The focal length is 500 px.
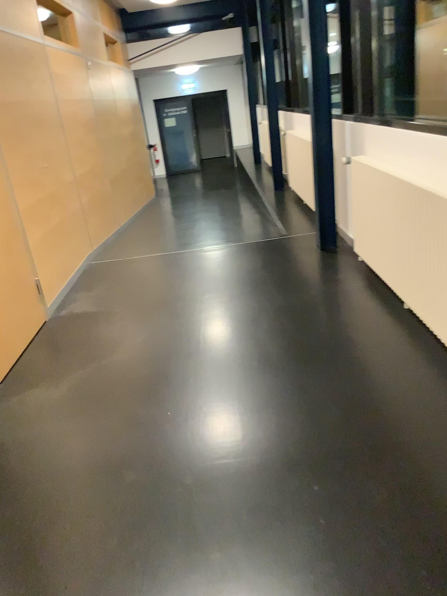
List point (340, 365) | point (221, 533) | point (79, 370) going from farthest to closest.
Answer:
point (79, 370)
point (340, 365)
point (221, 533)

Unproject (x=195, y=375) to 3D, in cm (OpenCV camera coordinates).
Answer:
(-15, 46, 271)

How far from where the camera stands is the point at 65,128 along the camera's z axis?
16.1ft

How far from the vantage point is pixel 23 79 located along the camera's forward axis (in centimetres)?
393

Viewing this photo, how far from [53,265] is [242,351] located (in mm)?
2022

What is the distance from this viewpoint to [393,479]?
5.99ft

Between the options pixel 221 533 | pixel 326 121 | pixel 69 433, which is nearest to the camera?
pixel 221 533

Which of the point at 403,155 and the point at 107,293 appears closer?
the point at 403,155

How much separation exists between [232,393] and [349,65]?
3.08 meters

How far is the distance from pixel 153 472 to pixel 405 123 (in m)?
2.37

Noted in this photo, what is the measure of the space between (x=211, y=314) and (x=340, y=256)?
4.74ft

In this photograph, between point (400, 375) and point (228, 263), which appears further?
point (228, 263)

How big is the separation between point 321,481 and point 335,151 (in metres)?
3.16

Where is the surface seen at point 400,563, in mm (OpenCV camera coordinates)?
(541, 827, 1505)

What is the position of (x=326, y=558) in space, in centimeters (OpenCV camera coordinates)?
(32, 84, 155)

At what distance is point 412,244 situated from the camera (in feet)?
8.90

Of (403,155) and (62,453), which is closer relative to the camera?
(62,453)

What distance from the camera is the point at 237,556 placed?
1604 mm

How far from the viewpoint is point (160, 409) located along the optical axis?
2.45 metres

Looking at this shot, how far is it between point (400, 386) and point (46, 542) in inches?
64.8

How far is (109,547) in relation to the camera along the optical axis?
67.2 inches

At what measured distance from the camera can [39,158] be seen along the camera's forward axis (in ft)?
13.4

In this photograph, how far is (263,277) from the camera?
13.0 feet
